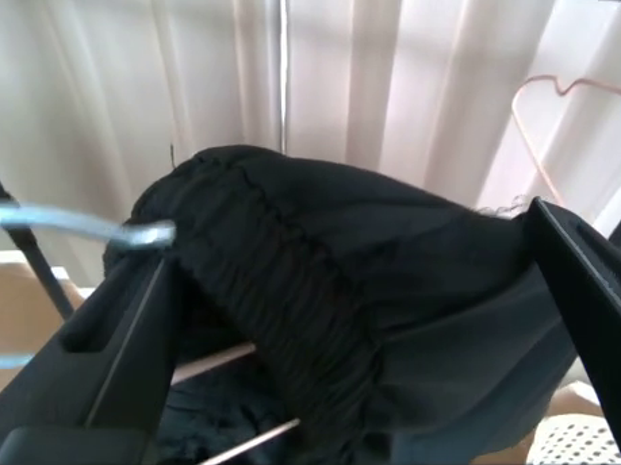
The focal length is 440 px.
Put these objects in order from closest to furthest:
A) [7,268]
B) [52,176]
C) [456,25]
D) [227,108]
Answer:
1. [456,25]
2. [227,108]
3. [52,176]
4. [7,268]

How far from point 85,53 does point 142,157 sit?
8.86 inches

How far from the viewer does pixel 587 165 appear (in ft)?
2.42

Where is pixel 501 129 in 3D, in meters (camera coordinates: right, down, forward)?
(0.325, -0.176, 0.720)

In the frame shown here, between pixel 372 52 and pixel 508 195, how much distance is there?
1.292 feet

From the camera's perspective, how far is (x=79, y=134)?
0.91 m

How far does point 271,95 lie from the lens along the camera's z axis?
767 millimetres

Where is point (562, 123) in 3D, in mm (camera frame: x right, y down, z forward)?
(414, -179, 688)

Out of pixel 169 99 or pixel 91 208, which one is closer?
pixel 169 99

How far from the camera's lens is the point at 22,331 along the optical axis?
4.719ft

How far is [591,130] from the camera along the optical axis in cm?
68.7

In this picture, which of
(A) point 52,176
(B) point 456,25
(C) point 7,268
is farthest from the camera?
(C) point 7,268

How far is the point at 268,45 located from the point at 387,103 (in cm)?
21.6

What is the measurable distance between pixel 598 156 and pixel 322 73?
496 millimetres

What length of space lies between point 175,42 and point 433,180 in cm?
52.4

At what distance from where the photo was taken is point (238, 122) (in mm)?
823

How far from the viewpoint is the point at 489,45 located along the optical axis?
0.62 meters

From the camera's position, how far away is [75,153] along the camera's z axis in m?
0.96

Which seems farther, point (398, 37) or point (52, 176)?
point (52, 176)

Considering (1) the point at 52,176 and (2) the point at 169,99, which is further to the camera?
(1) the point at 52,176

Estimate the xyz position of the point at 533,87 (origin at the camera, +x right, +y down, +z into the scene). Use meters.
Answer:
(0.347, -0.226, 0.653)

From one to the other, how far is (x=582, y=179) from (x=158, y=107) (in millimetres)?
792

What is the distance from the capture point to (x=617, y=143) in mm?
694
